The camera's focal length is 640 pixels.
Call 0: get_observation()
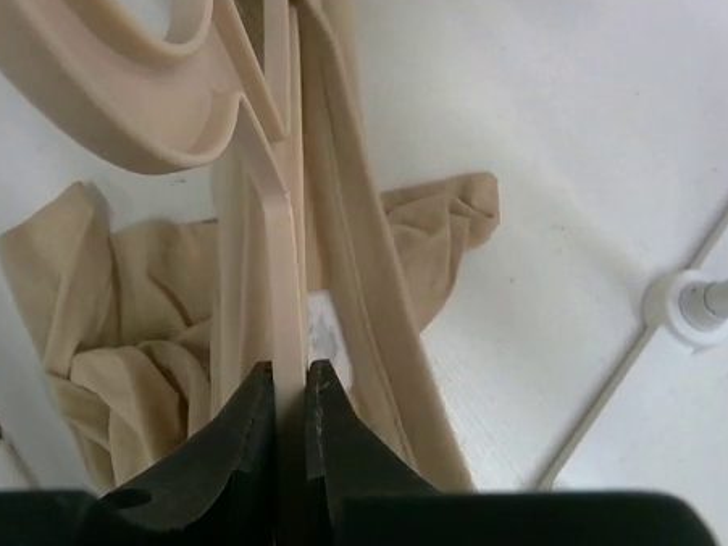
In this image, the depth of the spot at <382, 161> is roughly 18.9in.
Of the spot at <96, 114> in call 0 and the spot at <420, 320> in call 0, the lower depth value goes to the spot at <96, 114> in call 0.
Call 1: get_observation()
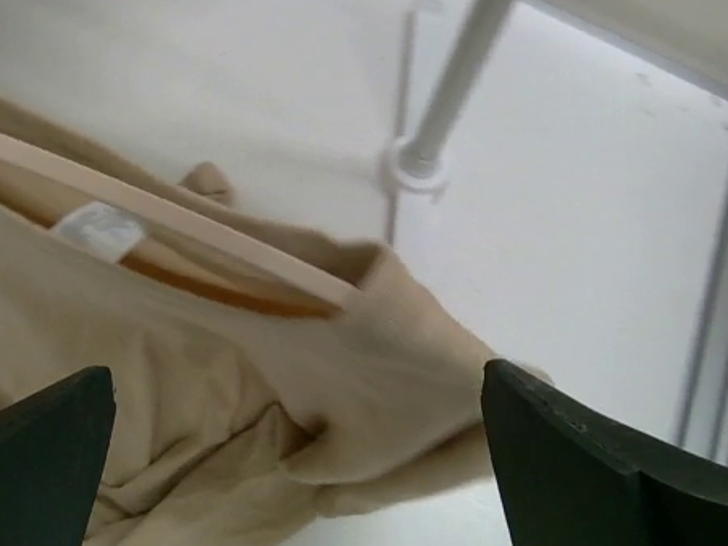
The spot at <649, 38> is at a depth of 27.4in.
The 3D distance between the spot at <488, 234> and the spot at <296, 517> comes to 11.4in.
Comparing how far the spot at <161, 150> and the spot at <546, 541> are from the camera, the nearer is the spot at <546, 541>.
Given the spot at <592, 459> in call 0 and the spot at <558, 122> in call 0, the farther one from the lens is the spot at <558, 122> in call 0.
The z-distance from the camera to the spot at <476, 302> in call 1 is 21.3in.
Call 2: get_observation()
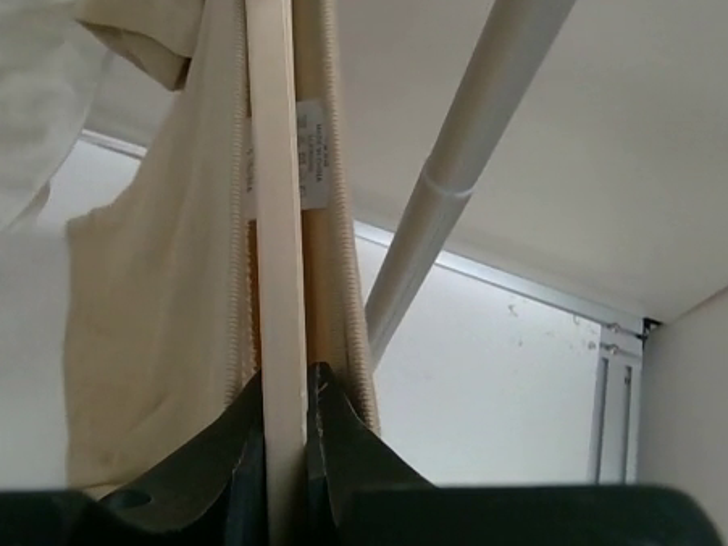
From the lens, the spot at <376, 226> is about 30.6in away.
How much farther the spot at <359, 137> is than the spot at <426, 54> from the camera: 4.3in.
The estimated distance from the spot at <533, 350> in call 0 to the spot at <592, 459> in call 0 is 3.3in.
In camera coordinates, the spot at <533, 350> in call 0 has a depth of 18.3in.
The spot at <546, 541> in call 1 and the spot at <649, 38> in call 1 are 27.8in apart.
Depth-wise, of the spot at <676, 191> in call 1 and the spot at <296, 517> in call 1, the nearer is the spot at <296, 517> in call 1.
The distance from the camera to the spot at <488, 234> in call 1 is 22.3in.
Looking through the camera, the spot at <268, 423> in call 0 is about 4.1in away.
